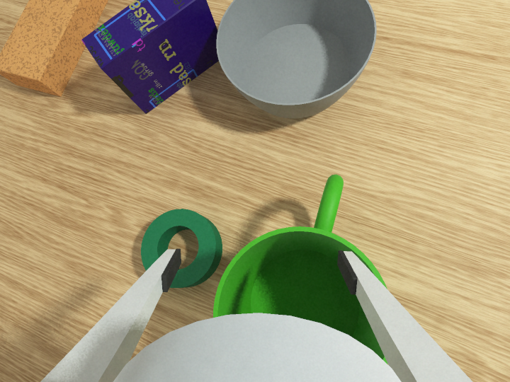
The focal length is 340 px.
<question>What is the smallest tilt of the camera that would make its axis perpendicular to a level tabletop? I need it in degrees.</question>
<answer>Around 17°</answer>
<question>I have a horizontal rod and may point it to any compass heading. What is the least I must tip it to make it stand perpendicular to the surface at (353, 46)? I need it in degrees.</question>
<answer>Around 20°</answer>
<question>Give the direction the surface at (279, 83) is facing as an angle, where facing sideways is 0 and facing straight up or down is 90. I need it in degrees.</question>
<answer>Around 90°</answer>
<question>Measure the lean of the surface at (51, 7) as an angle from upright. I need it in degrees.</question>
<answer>Around 90°</answer>
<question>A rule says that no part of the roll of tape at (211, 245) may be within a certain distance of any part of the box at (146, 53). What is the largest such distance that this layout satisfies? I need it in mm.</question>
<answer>Around 100 mm</answer>
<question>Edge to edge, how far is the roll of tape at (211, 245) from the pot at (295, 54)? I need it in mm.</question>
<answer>Around 92 mm</answer>
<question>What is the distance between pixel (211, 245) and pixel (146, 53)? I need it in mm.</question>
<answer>Around 150 mm</answer>
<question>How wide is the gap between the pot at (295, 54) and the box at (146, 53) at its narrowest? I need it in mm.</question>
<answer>Around 8 mm</answer>
